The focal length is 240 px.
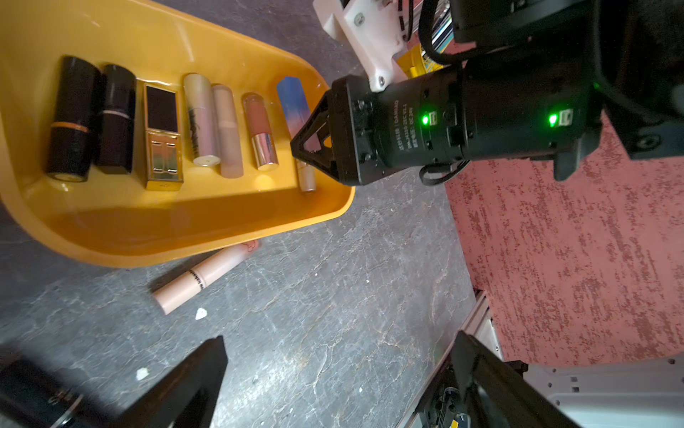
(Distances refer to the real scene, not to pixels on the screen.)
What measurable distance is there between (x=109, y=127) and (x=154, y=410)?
0.189 meters

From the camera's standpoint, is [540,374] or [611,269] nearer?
[540,374]

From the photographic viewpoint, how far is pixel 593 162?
493 millimetres

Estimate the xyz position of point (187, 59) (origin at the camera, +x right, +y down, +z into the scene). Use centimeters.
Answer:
(-13.1, -12.3, 20.7)

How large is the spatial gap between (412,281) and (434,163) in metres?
0.321

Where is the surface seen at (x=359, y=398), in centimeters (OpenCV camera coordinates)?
(2.6, 21.8, 30.0)

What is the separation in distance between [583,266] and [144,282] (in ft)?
2.524

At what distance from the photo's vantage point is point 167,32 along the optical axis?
7.13 inches

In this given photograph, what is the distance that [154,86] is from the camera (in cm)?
21.0

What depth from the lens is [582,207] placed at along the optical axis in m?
0.514

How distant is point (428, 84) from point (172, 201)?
213 mm

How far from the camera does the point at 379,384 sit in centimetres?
32.8

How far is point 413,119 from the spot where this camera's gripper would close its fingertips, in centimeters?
12.5

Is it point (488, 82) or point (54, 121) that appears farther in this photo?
point (54, 121)

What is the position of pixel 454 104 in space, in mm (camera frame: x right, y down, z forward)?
(64, -56, 134)

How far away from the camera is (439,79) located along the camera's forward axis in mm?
141

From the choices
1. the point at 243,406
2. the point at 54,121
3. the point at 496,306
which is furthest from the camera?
the point at 496,306

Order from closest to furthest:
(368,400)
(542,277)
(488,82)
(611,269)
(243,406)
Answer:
1. (488,82)
2. (243,406)
3. (368,400)
4. (611,269)
5. (542,277)

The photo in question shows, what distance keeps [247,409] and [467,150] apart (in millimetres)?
261

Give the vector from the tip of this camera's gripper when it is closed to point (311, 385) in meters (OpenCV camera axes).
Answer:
(-0.030, 0.125, 0.164)

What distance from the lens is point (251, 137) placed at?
25.6 cm

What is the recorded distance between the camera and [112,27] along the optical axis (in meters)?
0.166

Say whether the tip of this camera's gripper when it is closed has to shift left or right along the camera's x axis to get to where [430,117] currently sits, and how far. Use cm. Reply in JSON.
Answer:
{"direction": "right", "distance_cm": 5.4}

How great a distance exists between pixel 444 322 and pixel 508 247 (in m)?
0.286

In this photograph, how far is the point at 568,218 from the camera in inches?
20.89

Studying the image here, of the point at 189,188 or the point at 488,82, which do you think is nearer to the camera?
the point at 488,82

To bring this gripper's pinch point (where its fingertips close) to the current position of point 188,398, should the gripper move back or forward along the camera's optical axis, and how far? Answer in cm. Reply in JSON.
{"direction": "back", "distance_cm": 2.2}
